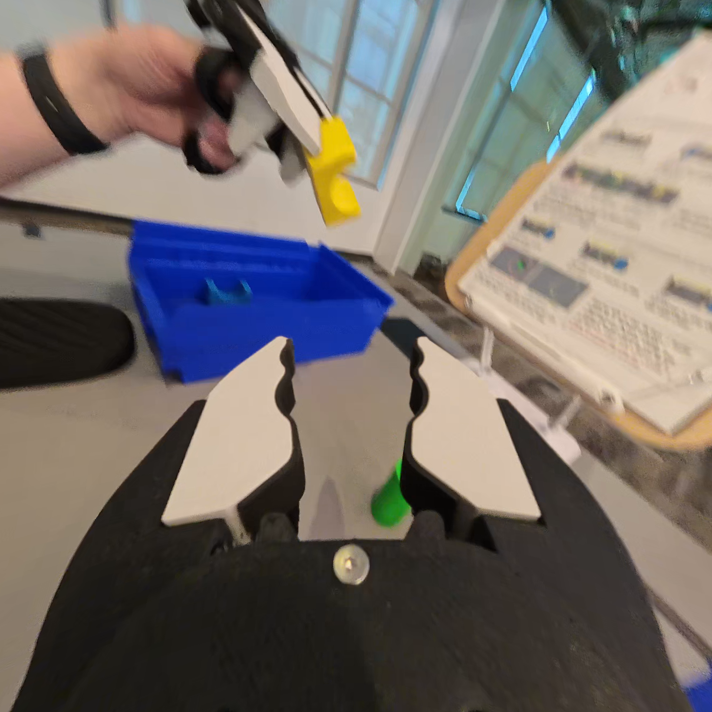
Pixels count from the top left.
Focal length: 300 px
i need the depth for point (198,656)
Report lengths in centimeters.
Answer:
4.1 cm
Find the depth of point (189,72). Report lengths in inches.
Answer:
8.0 in
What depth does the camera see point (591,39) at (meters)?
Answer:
3.473 m
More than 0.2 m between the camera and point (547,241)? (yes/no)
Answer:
yes
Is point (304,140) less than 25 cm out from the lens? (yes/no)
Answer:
yes
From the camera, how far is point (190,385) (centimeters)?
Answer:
32.4 cm
